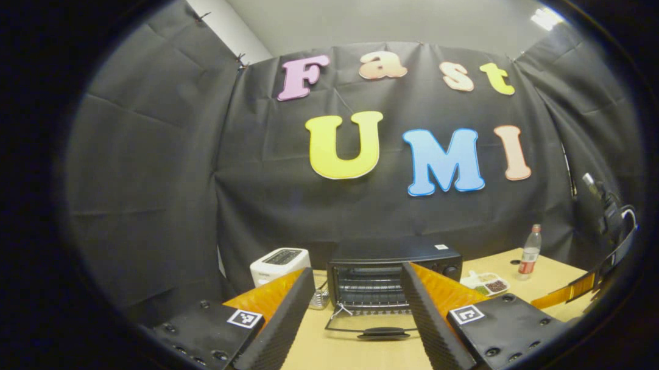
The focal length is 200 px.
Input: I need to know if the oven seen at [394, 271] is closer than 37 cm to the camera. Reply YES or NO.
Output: NO
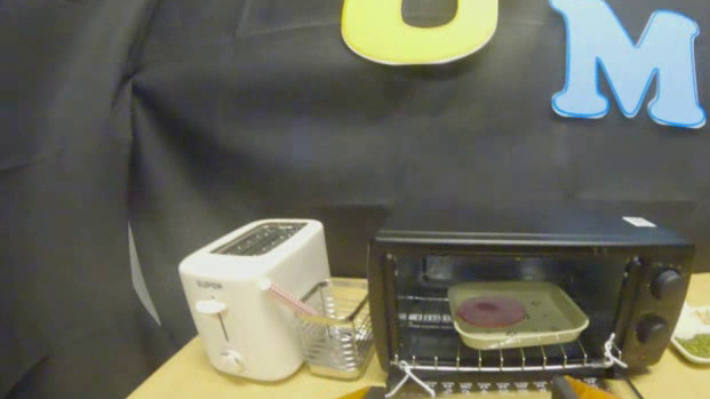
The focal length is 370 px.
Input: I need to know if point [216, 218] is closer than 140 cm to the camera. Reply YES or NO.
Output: YES
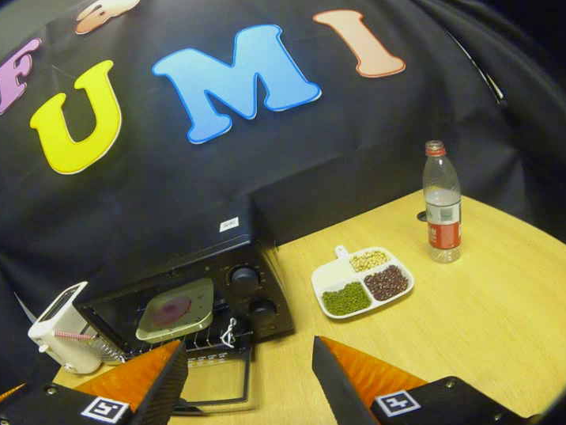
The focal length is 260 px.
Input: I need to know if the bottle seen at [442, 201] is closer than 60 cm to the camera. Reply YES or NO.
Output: YES
